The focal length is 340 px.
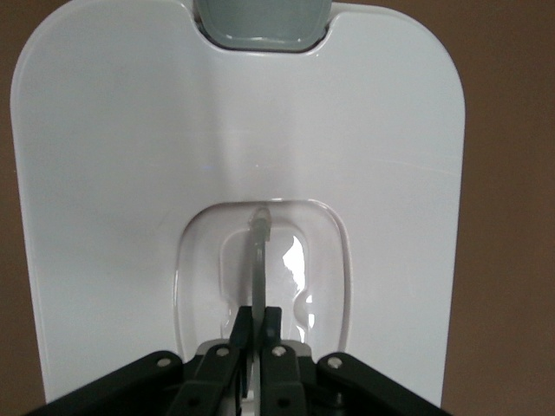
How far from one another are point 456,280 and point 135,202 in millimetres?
354

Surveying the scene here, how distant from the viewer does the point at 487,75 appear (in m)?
0.348

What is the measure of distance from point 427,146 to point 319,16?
0.090m

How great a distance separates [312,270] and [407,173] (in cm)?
7.6

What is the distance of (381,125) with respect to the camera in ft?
0.589

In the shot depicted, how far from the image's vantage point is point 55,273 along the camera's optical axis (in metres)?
0.164

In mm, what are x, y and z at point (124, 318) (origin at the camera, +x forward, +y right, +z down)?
(174, -81, 56)

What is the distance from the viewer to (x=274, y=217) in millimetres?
178

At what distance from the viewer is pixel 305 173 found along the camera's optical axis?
0.177 meters

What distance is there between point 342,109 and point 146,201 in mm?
110

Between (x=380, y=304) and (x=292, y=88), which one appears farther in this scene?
(x=380, y=304)

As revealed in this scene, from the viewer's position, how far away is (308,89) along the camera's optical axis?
16.8 cm

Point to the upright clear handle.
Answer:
(260, 261)

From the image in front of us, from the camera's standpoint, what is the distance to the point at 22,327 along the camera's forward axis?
303mm

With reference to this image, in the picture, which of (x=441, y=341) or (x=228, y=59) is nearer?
(x=228, y=59)

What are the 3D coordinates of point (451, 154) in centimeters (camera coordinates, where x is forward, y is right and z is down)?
(19.2, 9.8, -3.3)

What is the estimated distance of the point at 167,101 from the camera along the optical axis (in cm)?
15.7
